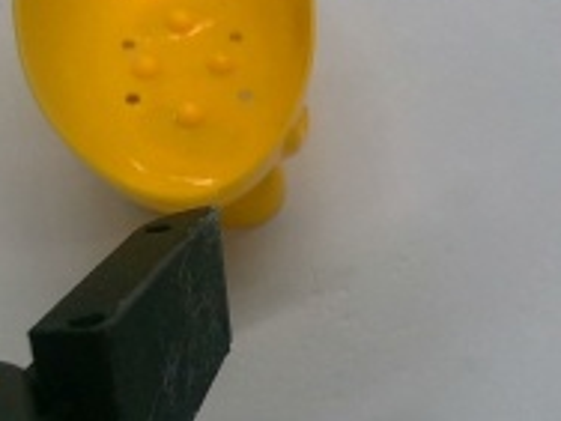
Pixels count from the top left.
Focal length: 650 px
Please identify which of the spot at pixel <43, 401> and the spot at pixel <449, 192> is nearest the camera.
spot at pixel <43, 401>
For the log: distance between the spot at pixel <487, 58> and the spot at pixel <544, 64> in inches?
0.9
Depth reading at the spot at pixel <544, 64> in inches?
9.8
